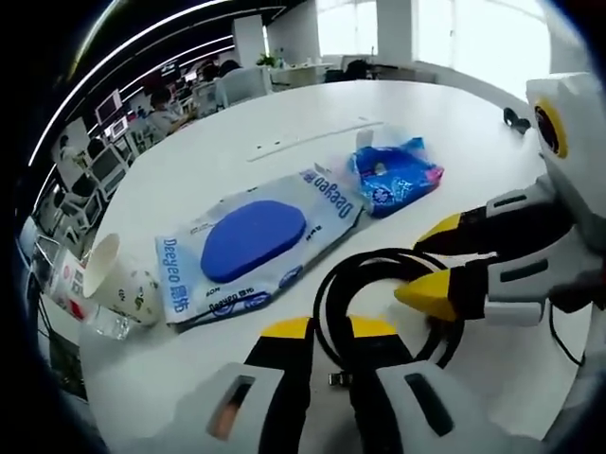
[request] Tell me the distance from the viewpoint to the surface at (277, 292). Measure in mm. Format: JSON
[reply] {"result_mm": 157}
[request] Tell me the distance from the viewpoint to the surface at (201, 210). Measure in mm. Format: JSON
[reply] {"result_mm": 233}
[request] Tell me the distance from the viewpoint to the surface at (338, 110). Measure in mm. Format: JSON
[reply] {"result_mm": 438}
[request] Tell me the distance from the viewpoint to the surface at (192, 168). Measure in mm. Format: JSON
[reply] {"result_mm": 318}
